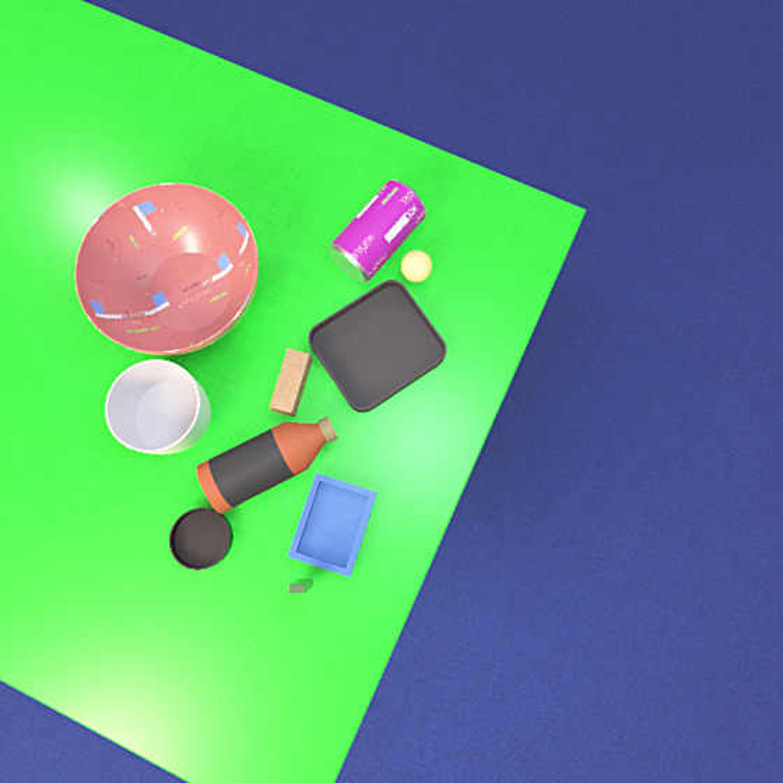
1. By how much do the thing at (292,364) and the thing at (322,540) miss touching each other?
About 3.0 inches.
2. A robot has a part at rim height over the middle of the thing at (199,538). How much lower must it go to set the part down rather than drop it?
About 0.5 inches.
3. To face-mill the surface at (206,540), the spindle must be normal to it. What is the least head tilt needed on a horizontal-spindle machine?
About 90 degrees.
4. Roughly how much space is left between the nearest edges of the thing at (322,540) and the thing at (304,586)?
About 0.7 inches.
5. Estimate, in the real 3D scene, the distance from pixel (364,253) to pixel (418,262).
About 2.8 inches.
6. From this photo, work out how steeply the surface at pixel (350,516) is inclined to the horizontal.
About 0 degrees.
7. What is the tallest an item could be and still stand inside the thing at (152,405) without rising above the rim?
About 2.5 inches.
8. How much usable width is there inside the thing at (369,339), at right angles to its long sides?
About 4.7 inches.
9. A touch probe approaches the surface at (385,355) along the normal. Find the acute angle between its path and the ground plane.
About 90 degrees.
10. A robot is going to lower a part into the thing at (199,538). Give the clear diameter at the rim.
About 2.6 inches.
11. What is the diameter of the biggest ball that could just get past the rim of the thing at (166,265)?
About 8.2 inches.
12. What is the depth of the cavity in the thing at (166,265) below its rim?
About 3.1 inches.
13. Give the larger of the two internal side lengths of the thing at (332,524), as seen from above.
About 3.4 inches.
